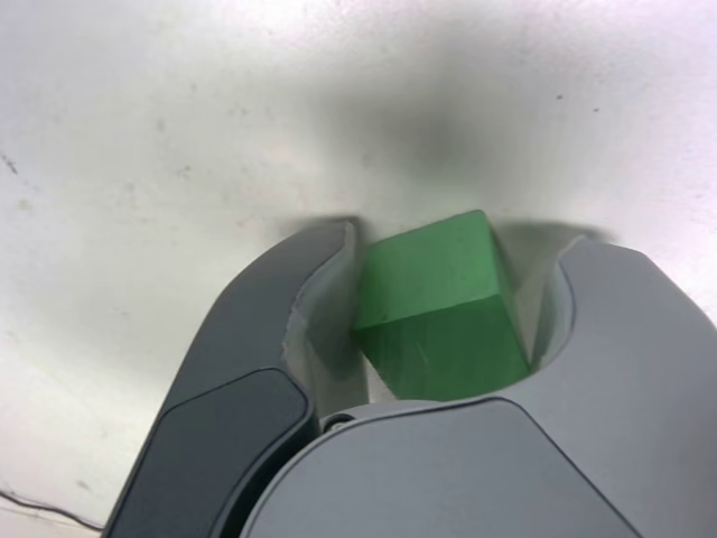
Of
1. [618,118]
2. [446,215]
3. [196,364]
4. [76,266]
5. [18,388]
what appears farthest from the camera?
[18,388]

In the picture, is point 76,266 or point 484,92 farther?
point 76,266

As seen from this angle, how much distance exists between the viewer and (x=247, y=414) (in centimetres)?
6.9

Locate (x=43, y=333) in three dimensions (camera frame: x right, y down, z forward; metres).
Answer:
(-0.150, 0.031, 0.209)

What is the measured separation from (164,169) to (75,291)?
8.4cm

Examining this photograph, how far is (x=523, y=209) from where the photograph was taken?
13.2 cm

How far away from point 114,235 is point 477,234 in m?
0.13

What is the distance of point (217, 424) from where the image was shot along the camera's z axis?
0.07m

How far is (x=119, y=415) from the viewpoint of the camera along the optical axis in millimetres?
244

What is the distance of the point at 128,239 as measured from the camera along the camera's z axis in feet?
0.54

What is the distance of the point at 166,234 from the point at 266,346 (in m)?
0.10

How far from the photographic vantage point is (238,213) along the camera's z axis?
0.15 meters

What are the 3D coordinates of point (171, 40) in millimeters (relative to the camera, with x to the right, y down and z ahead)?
(-50, -62, 118)

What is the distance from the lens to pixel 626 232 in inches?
5.18

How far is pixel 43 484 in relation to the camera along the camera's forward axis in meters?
0.32

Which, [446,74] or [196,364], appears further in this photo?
[446,74]

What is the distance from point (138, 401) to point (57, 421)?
0.240 ft

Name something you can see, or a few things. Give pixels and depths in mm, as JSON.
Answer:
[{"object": "green cube", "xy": [443, 304], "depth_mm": 113}]
